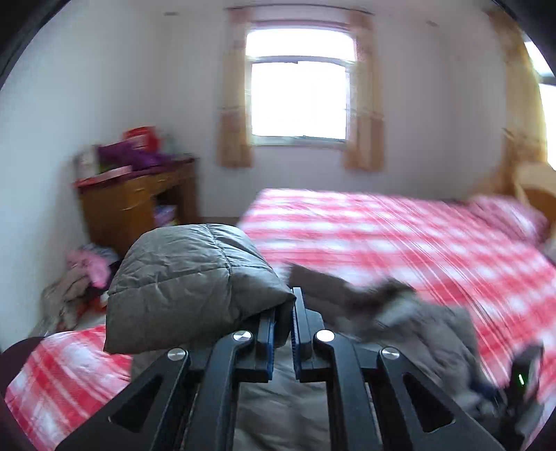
- What's the distance from my viewpoint to the spot at pixel (352, 98)? Round it.
- Depth: 1.6 metres.
- If I'm looking through this camera, how far away is the spot at pixel (147, 228)? Round it.
- Around 1.3 metres.
- how far is it the spot at pixel (279, 187) to the spot at pixel (343, 119)
Round it.
- Around 1.0 metres, point to point.
- How far are the spot at pixel (147, 228) and the spot at pixel (276, 156) from each other? Round it.
- Roughly 1.3 metres.
- how far between the spot at pixel (352, 98) and the spot at pixel (273, 187)
Round it.
- 1.2 metres
- Estimate the camera's range to the spot at pixel (273, 187). Round it.
- Roughly 2.1 metres.
